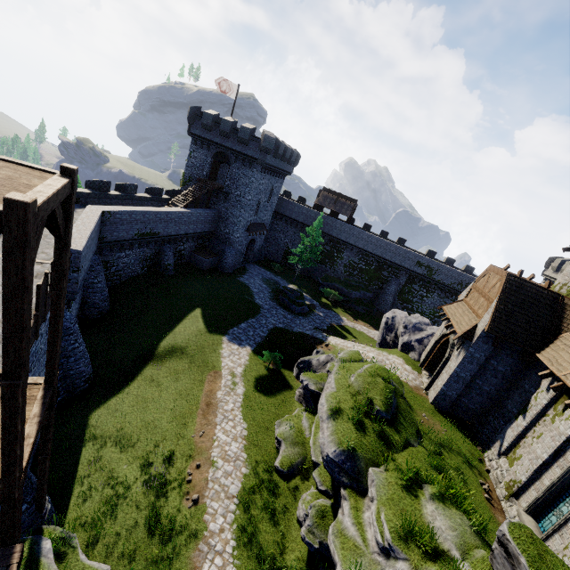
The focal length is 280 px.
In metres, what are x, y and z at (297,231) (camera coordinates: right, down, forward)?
(2.18, -9.11, 48.19)

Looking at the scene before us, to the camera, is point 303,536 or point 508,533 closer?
point 508,533

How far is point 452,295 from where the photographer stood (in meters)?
42.6

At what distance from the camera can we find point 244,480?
45.3ft

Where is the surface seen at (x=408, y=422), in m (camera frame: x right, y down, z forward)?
(6.38, 7.11, 14.73)

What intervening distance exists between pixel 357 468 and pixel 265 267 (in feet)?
113

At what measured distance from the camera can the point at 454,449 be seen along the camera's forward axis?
15.1 meters

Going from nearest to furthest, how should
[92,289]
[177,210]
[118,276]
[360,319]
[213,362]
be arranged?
[213,362] < [92,289] < [118,276] < [177,210] < [360,319]

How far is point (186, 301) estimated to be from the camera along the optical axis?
27.4m

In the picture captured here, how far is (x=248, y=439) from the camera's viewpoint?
52.2 ft

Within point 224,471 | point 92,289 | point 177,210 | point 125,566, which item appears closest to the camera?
point 125,566

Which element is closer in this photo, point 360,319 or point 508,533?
point 508,533

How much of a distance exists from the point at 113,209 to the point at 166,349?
457 inches

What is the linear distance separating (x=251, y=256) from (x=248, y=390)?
27.1 m

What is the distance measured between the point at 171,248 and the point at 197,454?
21622 millimetres

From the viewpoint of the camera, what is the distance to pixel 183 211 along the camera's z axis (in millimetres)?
29609

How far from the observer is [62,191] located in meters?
5.43

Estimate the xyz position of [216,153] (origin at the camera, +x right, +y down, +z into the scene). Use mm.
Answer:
(-8405, -16205, 35156)

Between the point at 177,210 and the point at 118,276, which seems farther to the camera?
the point at 177,210

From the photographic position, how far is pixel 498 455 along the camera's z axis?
1480 centimetres

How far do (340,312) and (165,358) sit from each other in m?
24.2

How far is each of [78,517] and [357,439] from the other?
1188 centimetres

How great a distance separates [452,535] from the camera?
9305mm
